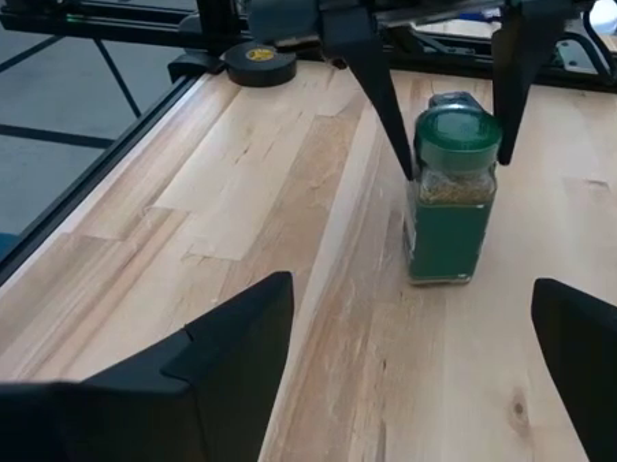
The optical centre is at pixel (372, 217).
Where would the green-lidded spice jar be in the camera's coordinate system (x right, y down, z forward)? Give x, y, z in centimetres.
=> (4.0, -1.5, 22.5)
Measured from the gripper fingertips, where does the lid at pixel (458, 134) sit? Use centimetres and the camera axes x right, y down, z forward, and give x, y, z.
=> (3.2, -6.0, 10.8)
